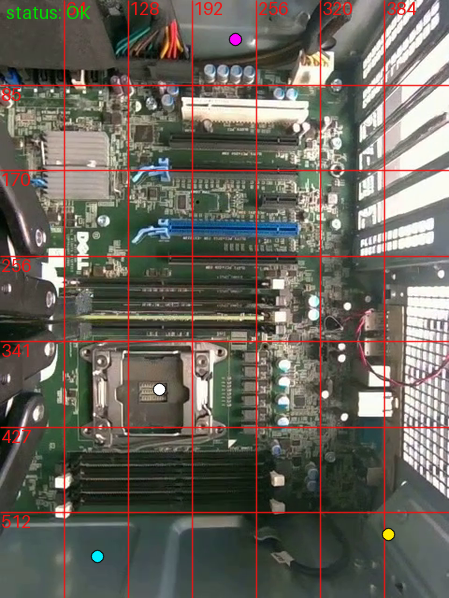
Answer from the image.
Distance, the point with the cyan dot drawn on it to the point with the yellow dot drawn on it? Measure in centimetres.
17.6
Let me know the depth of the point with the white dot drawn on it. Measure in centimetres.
26.2
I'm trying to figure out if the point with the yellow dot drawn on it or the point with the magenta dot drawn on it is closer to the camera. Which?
point with the yellow dot drawn on it
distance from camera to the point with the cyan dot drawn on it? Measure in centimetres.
22.8
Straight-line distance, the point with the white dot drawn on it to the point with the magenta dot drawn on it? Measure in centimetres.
24.4
